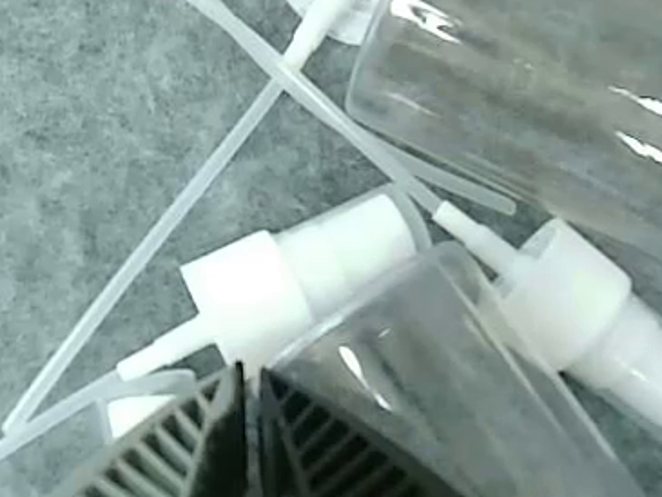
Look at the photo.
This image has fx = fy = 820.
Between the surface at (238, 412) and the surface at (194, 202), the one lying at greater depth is the surface at (194, 202).
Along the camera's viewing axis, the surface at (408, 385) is thirteen centimetres out.
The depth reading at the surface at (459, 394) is thirteen centimetres.
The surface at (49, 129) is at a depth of fifteen centimetres.
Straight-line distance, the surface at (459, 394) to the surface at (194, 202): six centimetres.
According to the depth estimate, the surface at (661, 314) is fourteen centimetres from the camera.
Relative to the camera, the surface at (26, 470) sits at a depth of thirteen centimetres.
